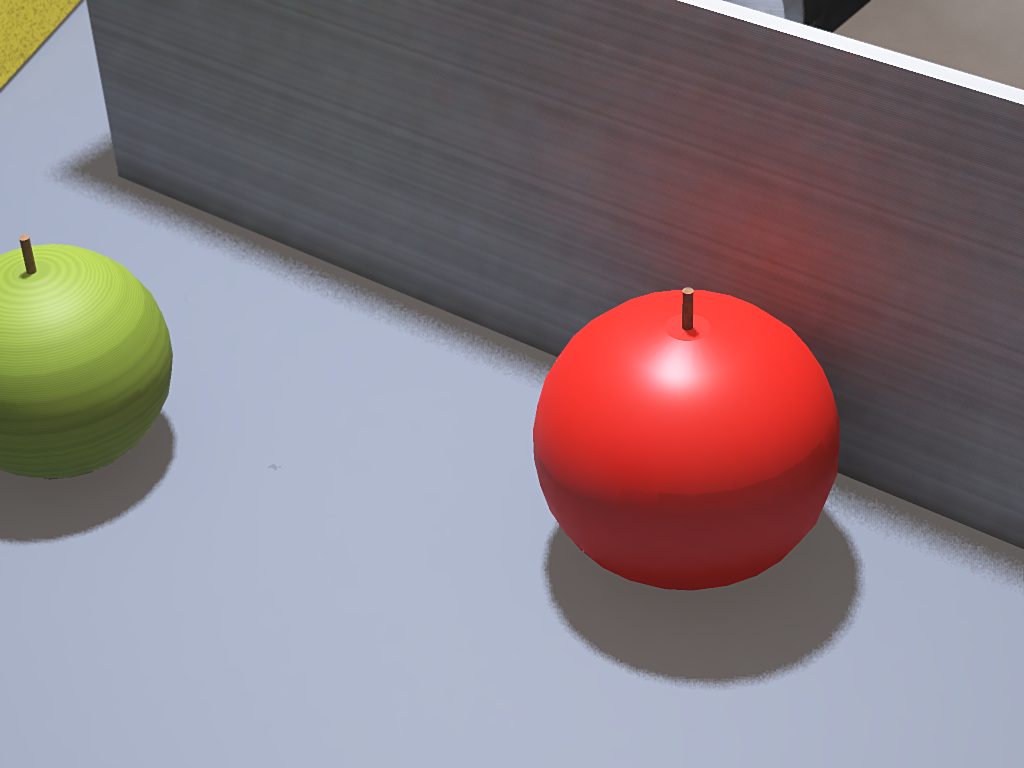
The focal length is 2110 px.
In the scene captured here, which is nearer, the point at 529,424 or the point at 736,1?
the point at 529,424

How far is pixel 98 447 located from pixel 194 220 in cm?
13.2

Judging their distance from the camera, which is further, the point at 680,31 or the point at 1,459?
the point at 1,459

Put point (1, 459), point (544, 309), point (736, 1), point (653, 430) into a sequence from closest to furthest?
point (653, 430)
point (1, 459)
point (544, 309)
point (736, 1)

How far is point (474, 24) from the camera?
529 mm

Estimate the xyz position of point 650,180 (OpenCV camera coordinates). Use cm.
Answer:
(3.4, -5.0, 52.1)

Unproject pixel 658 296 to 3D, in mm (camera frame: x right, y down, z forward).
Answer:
(34, -20, 492)

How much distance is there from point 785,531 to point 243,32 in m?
0.219

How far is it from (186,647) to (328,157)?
16.0 centimetres

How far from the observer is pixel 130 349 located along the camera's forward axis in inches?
20.47

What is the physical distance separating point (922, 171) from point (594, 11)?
0.090 metres

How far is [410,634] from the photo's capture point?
1.629 feet

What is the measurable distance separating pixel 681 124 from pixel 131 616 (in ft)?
0.581

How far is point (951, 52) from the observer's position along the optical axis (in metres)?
0.694

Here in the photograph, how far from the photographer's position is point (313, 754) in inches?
18.44

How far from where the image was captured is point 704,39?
1.597 ft

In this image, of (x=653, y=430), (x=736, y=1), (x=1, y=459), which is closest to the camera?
(x=653, y=430)

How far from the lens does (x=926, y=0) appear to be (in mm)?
722

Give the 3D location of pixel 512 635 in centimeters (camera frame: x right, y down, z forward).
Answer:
(0.0, 5.9, 49.5)

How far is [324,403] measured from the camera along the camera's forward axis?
1.857 ft

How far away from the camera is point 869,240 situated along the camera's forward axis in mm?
489

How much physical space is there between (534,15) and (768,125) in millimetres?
67

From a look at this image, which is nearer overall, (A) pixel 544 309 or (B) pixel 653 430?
(B) pixel 653 430
